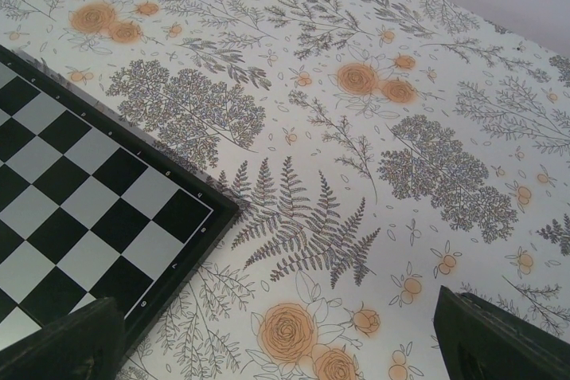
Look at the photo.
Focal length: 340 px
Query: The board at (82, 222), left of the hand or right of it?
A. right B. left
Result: B.
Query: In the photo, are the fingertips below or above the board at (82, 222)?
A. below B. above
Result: A.
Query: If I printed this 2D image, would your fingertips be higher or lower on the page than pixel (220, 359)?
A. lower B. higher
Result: B.
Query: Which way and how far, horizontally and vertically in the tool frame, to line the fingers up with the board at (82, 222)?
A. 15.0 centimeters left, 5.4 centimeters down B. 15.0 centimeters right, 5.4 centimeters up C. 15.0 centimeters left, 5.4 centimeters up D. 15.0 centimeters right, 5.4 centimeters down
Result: A.
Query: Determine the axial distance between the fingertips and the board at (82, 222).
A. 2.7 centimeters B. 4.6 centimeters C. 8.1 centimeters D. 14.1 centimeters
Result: D.
